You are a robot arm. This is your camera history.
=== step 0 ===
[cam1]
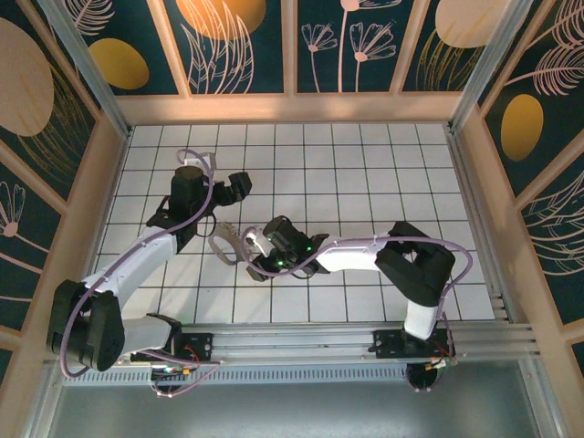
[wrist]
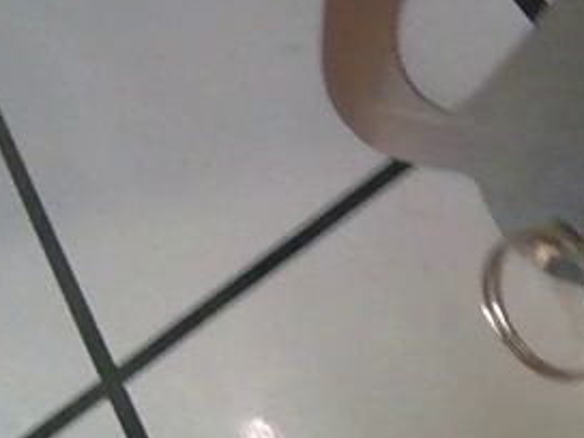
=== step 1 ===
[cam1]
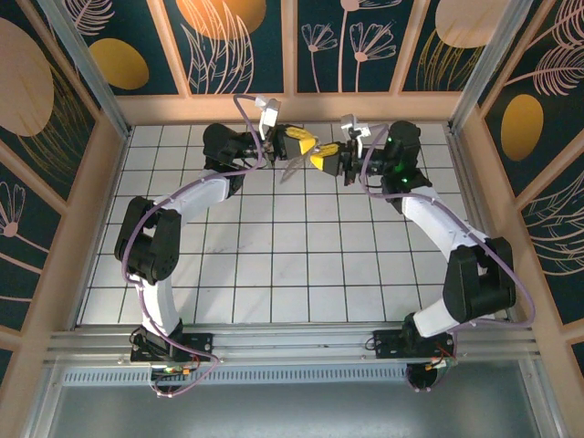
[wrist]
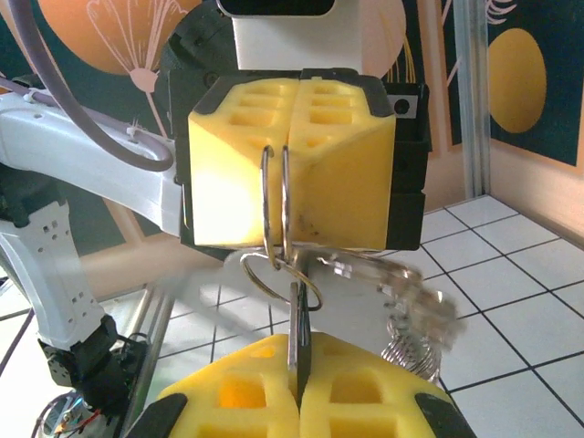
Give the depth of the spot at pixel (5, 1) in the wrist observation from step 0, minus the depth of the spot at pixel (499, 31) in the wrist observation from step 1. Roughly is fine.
-437mm
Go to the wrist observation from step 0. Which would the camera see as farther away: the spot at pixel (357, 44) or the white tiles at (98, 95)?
the white tiles at (98, 95)
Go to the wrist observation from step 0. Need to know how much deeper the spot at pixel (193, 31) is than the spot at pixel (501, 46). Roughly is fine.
29mm
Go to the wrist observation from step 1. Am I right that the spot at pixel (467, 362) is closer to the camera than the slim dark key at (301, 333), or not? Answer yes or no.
no
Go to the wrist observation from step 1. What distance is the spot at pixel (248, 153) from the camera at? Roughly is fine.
72mm
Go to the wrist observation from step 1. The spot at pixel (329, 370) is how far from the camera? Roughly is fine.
72mm
